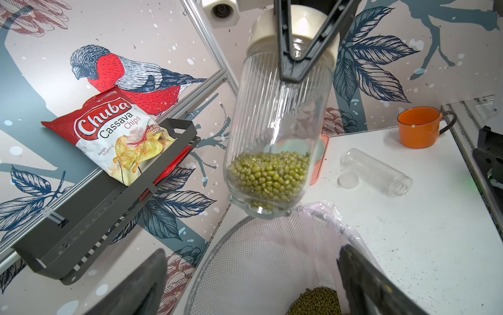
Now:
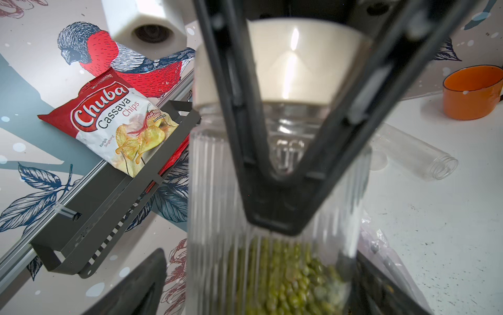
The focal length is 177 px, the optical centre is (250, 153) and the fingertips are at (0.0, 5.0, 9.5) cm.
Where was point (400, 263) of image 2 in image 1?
[360, 238]
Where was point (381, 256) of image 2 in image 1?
[346, 234]
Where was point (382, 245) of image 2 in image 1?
[347, 227]
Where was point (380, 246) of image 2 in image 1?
[345, 228]
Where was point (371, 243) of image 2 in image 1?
[339, 226]
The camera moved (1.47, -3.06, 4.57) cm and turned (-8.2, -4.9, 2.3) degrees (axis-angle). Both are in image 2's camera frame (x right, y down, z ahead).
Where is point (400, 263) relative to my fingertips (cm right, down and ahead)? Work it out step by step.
Same point in image 1: (360, 238)
Lens distortion: small
Corrected for the turn = (360, 238) rotated by (8.2, 4.9, -2.3) degrees = (378, 208)
Disparity in y = 208 - 263 = -55 px
Pixels from centre = 208 - 153 = 55 px
Depth = (focal length * move down - pixels from centre * move ahead) / disparity = (177 * (-3.06) - 55 * 4.57) / (-55) = (-541.62 - 251.35) / (-55) = -792.97 / (-55) = 14.4 cm
Right of the camera ~ 12.3 cm
Down from the camera ~ 8.4 cm
From the fingertips = (right, down, depth) - fingertips = (12.3, 8.4, 14.4) - (0.0, 5.0, 9.5) = (12.3, 3.4, 4.9) cm
Is that point where the fingertips would close? no
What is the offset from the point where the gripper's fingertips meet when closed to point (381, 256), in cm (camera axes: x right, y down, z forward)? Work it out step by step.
Same point in image 1: (346, 234)
Lens distortion: small
Corrected for the turn = (346, 234) rotated by (8.2, 4.9, -2.3) degrees = (364, 204)
Disparity in y = 204 - 256 = -52 px
Pixels from centre = 204 - 153 = 51 px
Depth = (focal length * move down - pixels from centre * move ahead) / disparity = (177 * (-3.06) - 51 * 4.57) / (-52) = (-541.62 - 233.07) / (-52) = -774.69 / (-52) = 14.9 cm
Right of the camera ~ 11.1 cm
Down from the camera ~ 8.1 cm
From the fingertips = (right, down, depth) - fingertips = (11.1, 8.1, 14.9) - (0.0, 5.0, 9.5) = (11.1, 3.1, 5.4) cm
Is that point where the fingertips would close? no
